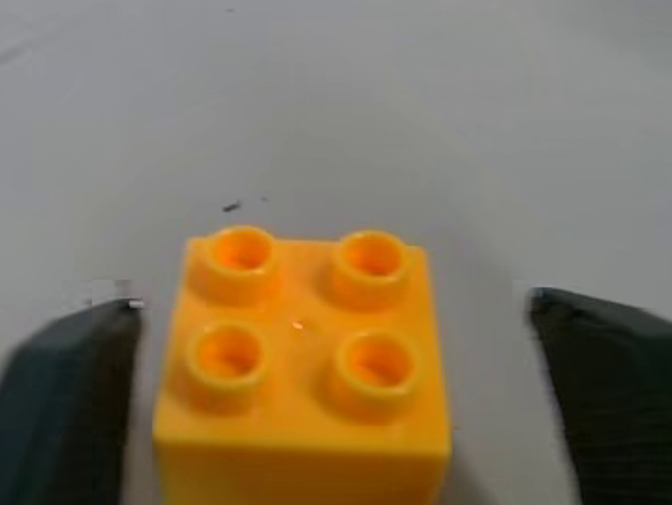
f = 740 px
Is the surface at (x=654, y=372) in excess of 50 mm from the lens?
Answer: Yes.
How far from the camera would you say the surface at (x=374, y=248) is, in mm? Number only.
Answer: 92
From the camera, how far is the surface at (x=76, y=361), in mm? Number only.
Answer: 79
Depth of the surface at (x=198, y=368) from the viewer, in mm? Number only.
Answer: 75
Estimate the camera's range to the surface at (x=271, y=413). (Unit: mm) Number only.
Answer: 76
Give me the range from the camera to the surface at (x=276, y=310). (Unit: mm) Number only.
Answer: 86
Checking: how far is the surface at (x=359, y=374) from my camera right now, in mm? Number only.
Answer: 81
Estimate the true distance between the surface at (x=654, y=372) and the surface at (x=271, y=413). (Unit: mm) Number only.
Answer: 38
